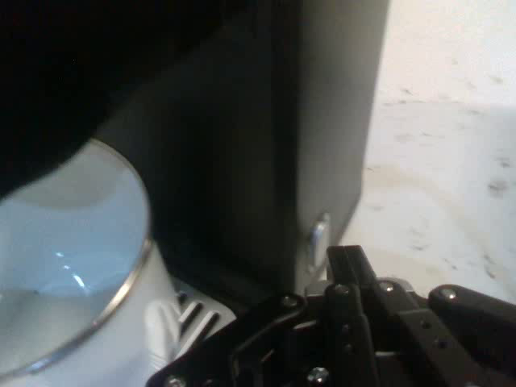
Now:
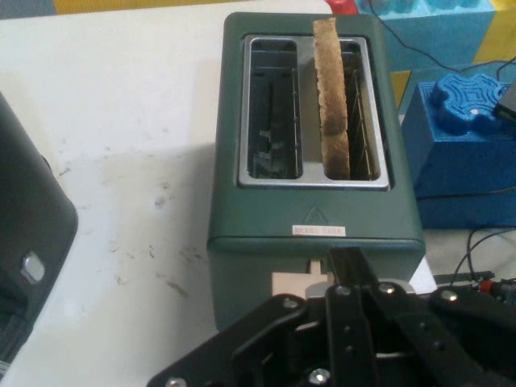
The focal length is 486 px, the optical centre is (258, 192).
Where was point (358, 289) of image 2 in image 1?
on the gripper
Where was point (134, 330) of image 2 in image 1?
out of view
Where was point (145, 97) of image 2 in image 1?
[460, 30]
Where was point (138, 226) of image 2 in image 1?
[461, 218]
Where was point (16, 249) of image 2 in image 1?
[319, 200]
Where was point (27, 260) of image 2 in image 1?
[321, 225]
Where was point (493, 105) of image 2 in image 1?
out of view
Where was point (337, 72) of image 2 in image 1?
out of view
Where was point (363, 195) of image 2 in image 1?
out of view
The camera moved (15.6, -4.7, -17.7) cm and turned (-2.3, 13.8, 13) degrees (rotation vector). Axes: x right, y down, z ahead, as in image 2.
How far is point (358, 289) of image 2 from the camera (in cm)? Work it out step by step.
In image 1: it moves with the camera, so can't triangulate
Depth by eye ≈ 13.5 cm
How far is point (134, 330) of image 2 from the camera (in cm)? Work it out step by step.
In image 1: out of view, so can't triangulate
Depth by eye ≈ 40.6 cm
